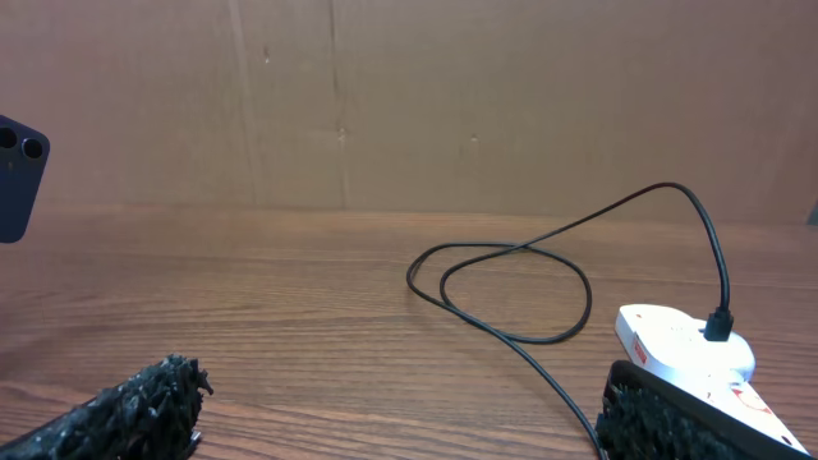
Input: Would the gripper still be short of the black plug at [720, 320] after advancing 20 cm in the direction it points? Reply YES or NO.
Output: NO.
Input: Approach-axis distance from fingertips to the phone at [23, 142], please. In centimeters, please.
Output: Around 18.8 cm.
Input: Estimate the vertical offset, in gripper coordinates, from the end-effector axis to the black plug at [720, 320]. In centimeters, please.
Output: 10.1 cm down.
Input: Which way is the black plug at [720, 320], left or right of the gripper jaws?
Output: Right.
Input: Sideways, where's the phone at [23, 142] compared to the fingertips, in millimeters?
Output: 245 mm left.
